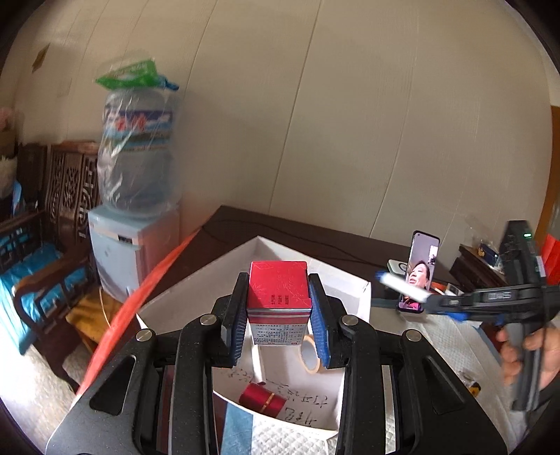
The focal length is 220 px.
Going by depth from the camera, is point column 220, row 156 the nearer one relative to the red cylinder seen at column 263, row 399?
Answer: no
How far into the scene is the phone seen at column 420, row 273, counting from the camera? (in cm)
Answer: 35.2
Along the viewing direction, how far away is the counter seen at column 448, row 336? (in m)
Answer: 0.297
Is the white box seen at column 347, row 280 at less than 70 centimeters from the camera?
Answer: yes
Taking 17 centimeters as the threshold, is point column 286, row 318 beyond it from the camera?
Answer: no
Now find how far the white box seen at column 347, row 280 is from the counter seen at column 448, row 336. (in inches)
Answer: 10.6
